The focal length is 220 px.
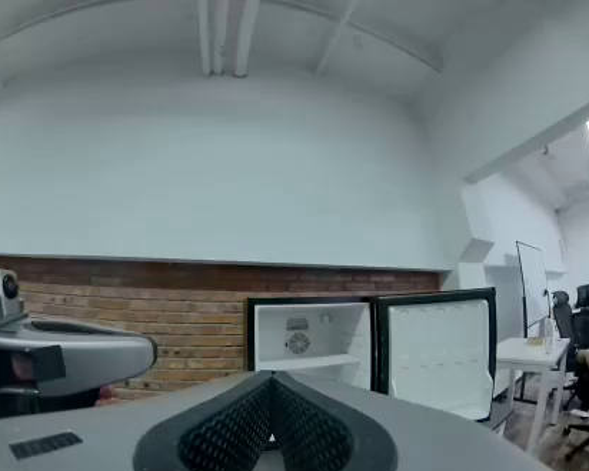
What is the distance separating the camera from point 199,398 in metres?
0.065

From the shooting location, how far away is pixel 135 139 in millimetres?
1040

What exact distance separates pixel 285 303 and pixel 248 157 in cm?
92.4

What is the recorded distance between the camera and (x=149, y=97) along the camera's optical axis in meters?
1.152

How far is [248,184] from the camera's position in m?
1.163

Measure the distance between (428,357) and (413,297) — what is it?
0.664 feet

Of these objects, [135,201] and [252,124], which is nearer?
[135,201]

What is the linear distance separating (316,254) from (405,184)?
1010 millimetres

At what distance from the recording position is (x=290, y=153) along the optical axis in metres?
1.324

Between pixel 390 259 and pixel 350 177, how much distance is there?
0.600m

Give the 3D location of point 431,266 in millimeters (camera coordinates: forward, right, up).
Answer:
(1460, 1022, -208)

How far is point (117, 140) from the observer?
1.005 metres

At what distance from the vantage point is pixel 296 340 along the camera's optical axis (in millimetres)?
782

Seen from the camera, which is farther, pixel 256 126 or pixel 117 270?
pixel 256 126

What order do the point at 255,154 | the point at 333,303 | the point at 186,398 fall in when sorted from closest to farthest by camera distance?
the point at 186,398, the point at 333,303, the point at 255,154

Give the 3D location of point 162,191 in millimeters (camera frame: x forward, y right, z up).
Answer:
(1002, -678, 240)

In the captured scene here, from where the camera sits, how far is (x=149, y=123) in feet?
3.593

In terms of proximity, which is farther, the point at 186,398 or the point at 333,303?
the point at 333,303

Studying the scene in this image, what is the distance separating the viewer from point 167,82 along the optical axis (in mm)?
1232

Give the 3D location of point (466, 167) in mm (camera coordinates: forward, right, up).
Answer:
(1526, 1424, 594)

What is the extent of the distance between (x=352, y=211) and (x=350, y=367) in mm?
916

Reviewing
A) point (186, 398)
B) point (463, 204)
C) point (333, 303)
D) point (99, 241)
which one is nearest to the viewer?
point (186, 398)

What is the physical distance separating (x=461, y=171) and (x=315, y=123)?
1271mm
